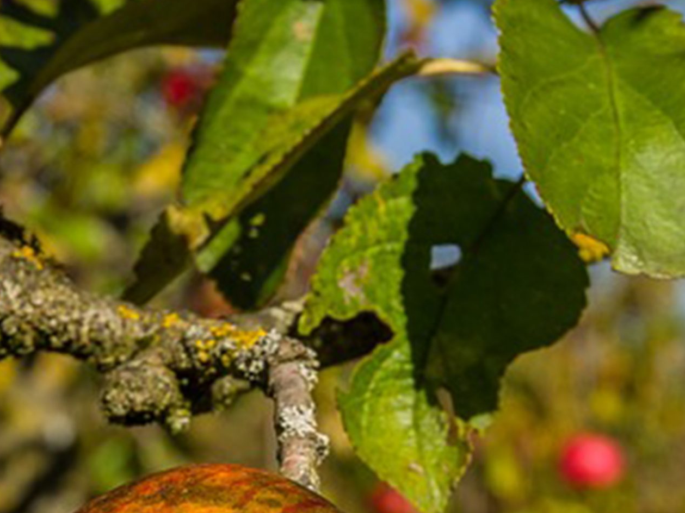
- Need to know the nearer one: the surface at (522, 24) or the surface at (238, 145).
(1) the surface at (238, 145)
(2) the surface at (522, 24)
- 2
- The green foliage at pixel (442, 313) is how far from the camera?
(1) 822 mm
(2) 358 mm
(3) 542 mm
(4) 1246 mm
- 2
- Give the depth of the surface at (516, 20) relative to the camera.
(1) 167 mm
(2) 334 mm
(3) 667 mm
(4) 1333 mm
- 2
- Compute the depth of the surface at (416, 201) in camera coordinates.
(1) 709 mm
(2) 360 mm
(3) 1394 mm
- 2
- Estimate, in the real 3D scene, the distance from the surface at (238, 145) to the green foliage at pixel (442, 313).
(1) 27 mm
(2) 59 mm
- 2
